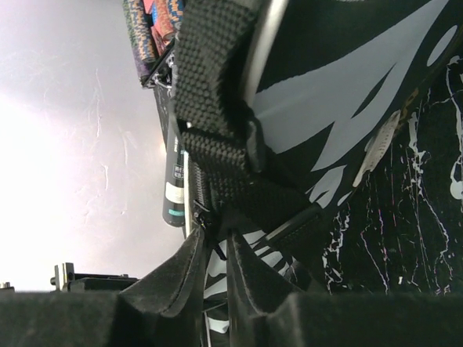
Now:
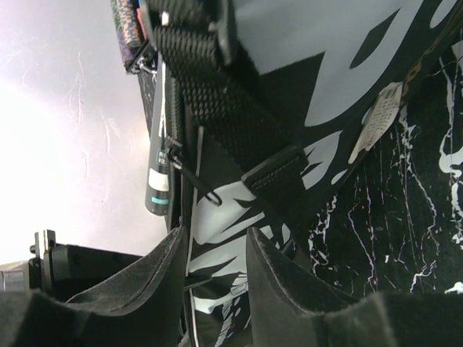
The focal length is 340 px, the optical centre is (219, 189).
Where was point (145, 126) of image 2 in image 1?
[161, 137]
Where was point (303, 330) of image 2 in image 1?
on the gripper
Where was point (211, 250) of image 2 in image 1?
[220, 280]
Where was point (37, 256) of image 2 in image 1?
[57, 288]
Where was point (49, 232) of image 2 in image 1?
[68, 265]
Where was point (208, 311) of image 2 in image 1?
[222, 331]
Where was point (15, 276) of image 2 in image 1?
hidden
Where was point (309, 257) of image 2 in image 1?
[323, 274]
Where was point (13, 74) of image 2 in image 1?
[35, 92]
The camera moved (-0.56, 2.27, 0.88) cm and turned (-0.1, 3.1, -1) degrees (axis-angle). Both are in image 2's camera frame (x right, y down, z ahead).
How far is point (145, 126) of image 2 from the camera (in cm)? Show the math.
Same point in image 1: (161, 137)
Lens distortion: small
Without the rotation = (161, 137) rotated by (0.1, -3.1, 1) degrees = (143, 135)
Shift in y = 135 - 126 = 9 px, too small to triangulate
Estimated depth ≈ 85.3 cm
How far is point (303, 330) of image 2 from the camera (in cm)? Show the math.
Same point in image 1: it moves with the camera, so can't triangulate
Estimated depth ≈ 4.6 cm
